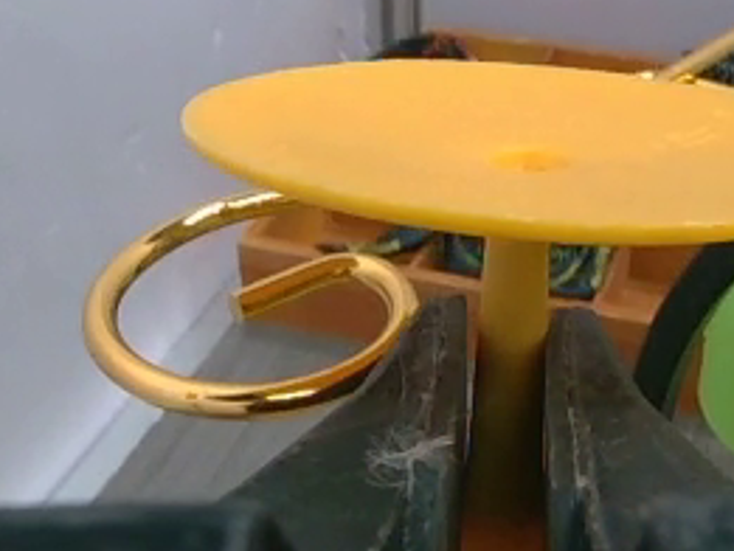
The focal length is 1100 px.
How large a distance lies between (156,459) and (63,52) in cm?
17.3

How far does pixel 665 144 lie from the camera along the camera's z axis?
122 mm

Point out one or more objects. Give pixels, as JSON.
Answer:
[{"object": "orange wine glass", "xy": [527, 147]}]

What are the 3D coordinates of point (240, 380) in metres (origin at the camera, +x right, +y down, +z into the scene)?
(-0.056, 0.047, 0.520)

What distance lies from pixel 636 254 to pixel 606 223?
0.471 meters

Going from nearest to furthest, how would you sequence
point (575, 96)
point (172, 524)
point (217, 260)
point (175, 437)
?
1. point (172, 524)
2. point (575, 96)
3. point (175, 437)
4. point (217, 260)

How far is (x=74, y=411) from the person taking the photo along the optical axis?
0.498m

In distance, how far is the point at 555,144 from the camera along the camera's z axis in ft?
0.398

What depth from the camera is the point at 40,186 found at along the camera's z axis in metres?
0.444

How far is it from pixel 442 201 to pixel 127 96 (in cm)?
40.7

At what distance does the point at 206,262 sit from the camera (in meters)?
0.572

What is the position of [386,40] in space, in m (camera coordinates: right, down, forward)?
(0.014, -0.156, 0.728)

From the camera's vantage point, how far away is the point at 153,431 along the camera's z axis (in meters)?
0.500

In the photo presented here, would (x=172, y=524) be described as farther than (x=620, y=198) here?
No

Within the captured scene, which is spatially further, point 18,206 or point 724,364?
point 18,206

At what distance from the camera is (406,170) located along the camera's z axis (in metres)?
0.107

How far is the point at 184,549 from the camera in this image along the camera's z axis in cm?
3.6

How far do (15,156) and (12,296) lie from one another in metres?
0.056
